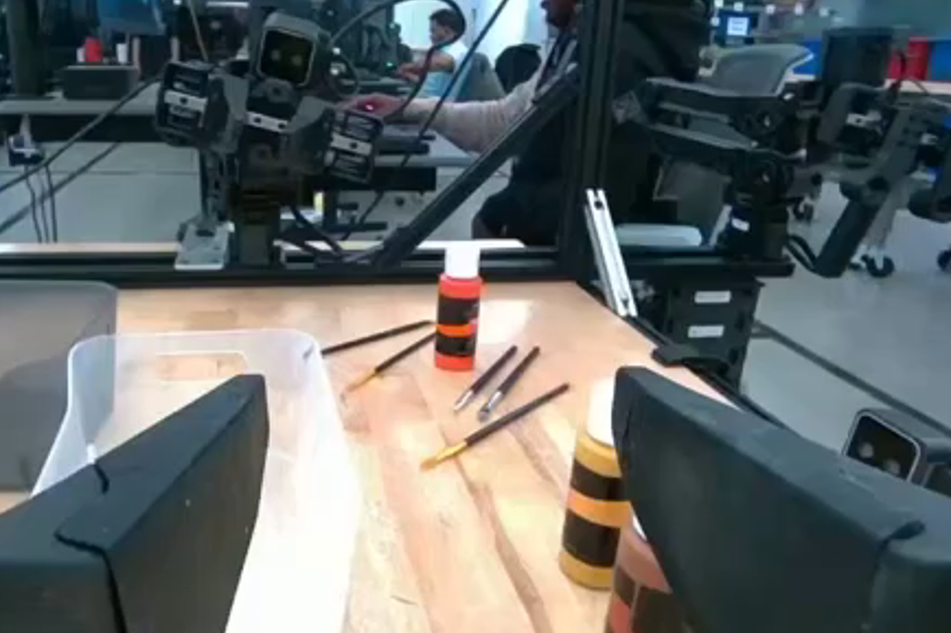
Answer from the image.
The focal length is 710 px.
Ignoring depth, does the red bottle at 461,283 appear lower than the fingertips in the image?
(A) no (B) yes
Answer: (A)
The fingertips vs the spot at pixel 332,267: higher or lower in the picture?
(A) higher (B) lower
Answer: (B)
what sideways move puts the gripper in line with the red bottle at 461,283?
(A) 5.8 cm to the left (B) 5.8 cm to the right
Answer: (B)
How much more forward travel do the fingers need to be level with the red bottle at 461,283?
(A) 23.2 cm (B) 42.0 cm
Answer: (B)
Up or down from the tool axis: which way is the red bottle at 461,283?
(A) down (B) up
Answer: (A)
